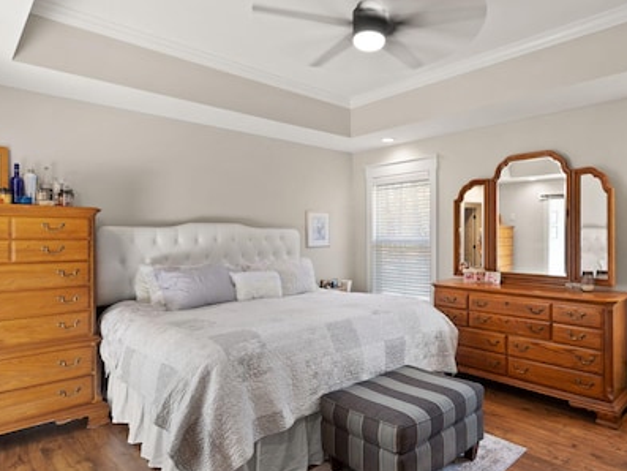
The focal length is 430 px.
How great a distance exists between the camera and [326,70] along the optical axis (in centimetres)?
392

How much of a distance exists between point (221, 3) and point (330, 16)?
0.70 metres

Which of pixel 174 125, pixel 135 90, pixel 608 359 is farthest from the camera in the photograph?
pixel 174 125

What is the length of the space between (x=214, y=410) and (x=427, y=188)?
3467 millimetres

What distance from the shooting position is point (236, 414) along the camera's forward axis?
2153 mm

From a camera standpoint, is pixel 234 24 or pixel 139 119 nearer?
pixel 234 24

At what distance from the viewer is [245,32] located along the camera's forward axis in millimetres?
3251

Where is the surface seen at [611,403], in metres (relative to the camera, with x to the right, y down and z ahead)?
(2.15, 1.22, 2.85)

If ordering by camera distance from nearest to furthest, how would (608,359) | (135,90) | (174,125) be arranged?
(608,359) → (135,90) → (174,125)

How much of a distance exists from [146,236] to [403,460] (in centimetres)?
289

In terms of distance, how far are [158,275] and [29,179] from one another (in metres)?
1.09

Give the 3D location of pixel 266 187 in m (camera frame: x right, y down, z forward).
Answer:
(-0.50, -0.54, 4.90)

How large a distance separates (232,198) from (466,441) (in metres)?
3.25

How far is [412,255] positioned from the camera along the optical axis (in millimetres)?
4976

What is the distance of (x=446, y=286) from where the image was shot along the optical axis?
3.93 meters

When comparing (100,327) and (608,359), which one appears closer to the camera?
(608,359)

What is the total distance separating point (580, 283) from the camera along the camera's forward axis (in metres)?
3.39

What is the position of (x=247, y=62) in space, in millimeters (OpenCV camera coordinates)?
(-549, -1498, 3830)

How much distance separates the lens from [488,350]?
11.8 feet

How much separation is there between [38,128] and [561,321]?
430 centimetres

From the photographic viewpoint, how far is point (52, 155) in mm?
3661

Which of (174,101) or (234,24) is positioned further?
(174,101)

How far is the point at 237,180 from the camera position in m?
4.69
